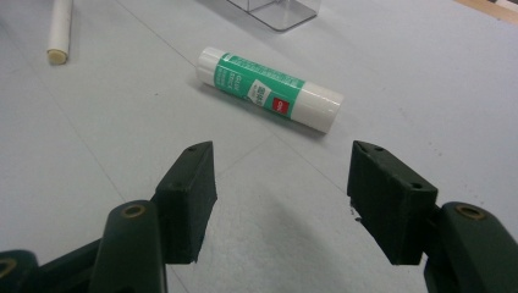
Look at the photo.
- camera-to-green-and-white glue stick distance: 164 mm
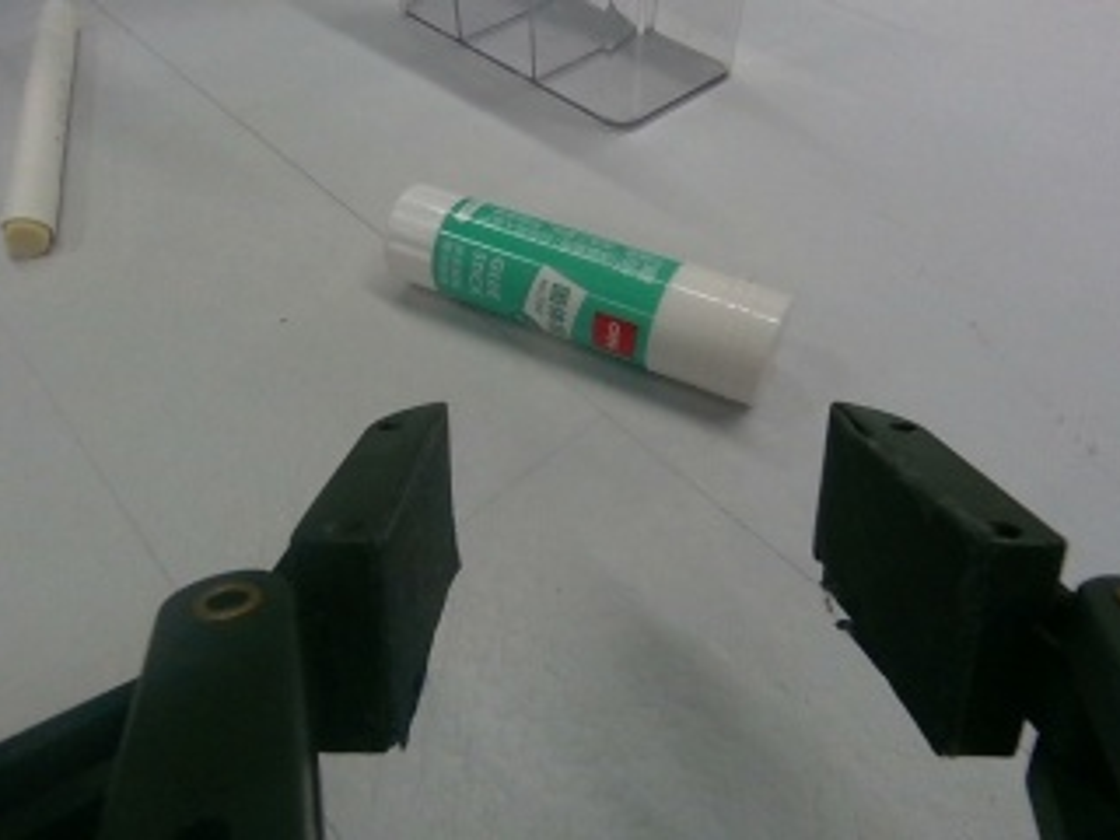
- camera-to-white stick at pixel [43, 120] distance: 237 mm
